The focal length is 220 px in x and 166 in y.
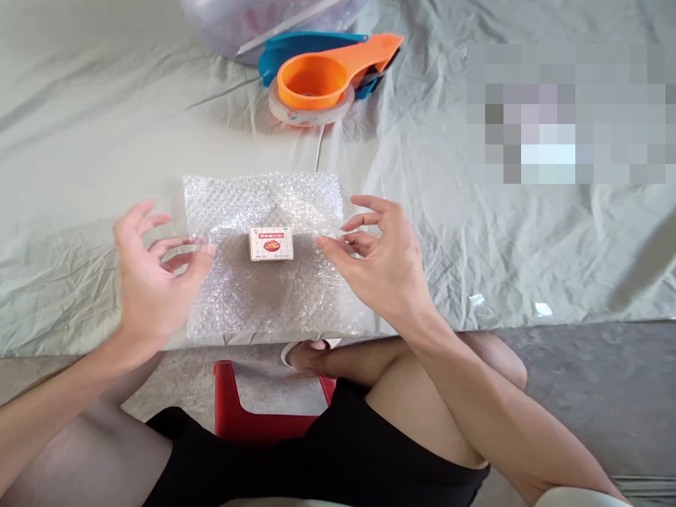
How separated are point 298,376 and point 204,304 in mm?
714

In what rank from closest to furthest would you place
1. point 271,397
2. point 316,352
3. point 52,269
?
point 52,269 < point 316,352 < point 271,397

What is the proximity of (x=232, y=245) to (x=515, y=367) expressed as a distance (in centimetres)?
38.6

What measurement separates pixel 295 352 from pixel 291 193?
25.23 inches

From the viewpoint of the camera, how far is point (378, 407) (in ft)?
1.263

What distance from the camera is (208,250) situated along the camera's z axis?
185 millimetres

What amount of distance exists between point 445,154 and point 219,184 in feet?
0.998

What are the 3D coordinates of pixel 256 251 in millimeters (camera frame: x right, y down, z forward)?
(-80, -2, 215)

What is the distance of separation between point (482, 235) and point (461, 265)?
5.9 centimetres

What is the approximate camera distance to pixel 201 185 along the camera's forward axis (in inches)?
9.16

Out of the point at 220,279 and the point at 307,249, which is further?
the point at 307,249

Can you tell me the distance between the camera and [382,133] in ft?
1.119

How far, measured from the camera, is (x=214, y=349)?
0.640 m

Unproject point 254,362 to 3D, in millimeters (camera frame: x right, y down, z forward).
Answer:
(-262, 479, 688)

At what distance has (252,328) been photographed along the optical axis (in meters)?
0.238

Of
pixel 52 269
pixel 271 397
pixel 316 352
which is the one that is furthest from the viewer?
pixel 271 397

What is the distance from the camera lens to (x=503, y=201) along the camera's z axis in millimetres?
398

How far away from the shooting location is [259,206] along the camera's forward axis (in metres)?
0.262

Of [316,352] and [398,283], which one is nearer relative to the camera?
[398,283]

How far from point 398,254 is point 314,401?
848mm

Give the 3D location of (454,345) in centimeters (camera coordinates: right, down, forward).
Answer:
(8.2, 9.5, 22.3)

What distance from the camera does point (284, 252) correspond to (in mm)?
227

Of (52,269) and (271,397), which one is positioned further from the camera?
(271,397)
